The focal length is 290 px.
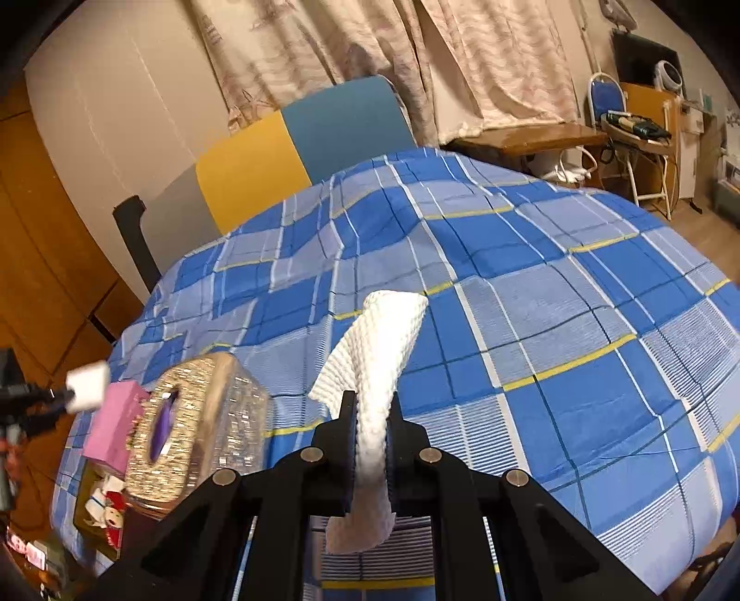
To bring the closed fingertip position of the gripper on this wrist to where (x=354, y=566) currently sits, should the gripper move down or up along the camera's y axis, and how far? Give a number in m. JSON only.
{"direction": "down", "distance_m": 0.152}

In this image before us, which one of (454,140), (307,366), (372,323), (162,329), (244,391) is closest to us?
(372,323)

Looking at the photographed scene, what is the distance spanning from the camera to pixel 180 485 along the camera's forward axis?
14.9 cm

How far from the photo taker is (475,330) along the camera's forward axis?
0.289m

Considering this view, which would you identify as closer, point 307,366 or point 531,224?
point 307,366

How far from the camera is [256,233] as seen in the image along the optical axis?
2.428 ft

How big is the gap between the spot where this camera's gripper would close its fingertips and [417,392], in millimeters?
146

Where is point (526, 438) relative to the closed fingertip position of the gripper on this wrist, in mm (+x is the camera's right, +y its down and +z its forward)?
(127, 57, 61)

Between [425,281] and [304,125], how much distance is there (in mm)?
773

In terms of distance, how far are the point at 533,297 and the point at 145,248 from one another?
1.416 metres

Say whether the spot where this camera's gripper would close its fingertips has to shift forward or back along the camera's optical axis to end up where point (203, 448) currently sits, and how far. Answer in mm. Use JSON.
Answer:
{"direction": "forward", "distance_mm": 48}

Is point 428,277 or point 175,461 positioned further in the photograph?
point 428,277

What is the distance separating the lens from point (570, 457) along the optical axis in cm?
16.1

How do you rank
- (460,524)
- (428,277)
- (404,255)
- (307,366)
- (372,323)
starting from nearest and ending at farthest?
(460,524)
(372,323)
(307,366)
(428,277)
(404,255)

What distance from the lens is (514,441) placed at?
0.193 meters

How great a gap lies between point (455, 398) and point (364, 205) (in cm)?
43.6

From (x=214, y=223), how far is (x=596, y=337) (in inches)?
43.48

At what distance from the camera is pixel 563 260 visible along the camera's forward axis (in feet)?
0.999

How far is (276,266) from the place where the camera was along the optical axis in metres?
0.623

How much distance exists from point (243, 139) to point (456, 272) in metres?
0.899

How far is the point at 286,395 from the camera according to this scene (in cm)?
31.7

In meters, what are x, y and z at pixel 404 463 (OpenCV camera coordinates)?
(0.010, 0.039, 0.072)

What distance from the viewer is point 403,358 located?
13.2 centimetres

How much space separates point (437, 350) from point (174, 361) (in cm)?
49.6

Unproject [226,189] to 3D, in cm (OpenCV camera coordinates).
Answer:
(-49.8, -47.3, 83.4)

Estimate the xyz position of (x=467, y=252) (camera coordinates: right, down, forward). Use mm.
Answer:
(139, -99, 371)
